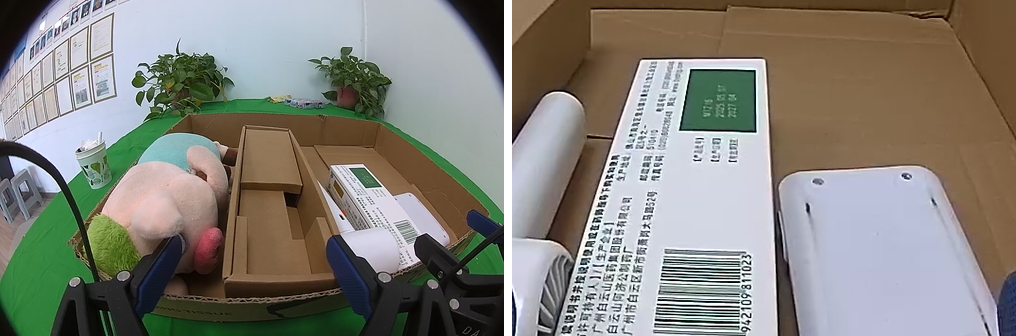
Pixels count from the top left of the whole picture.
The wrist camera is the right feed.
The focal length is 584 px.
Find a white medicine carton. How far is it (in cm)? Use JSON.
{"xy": [701, 205], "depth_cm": 18.7}
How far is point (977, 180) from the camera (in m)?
0.260
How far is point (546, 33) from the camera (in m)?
0.282
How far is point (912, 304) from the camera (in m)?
0.167
